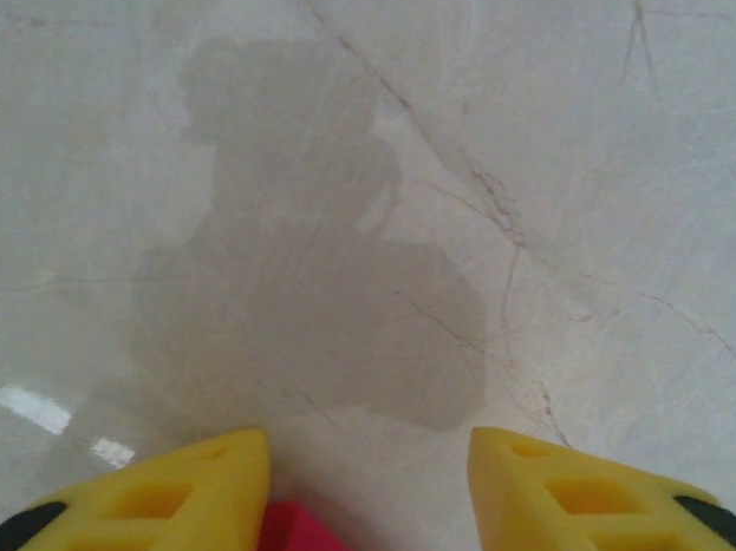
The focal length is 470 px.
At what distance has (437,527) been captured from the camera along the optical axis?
0.353ft

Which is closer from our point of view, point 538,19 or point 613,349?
point 538,19

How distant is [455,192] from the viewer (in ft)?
0.275

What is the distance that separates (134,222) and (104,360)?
26 mm

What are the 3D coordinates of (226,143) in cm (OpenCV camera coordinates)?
(-2.3, -2.1, 7.5)

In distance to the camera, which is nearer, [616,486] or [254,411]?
[616,486]

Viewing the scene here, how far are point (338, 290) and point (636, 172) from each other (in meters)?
0.061

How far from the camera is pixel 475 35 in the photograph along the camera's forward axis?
0.076 m

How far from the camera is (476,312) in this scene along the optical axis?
0.092 meters

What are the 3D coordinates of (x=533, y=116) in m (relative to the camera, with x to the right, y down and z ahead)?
(0.029, -0.028, 0.082)

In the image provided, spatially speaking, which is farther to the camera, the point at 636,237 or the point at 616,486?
the point at 636,237

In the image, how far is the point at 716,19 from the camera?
8.3 cm

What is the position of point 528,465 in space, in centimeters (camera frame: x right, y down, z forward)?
(2.5, 3.0, 7.2)

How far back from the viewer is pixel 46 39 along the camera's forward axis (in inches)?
2.61

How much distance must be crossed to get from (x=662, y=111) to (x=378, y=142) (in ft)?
0.178

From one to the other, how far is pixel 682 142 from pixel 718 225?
0.021m

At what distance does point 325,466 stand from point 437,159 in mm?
66

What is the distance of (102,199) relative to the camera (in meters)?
0.074

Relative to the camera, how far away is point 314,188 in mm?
79

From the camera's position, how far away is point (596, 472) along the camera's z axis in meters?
0.071
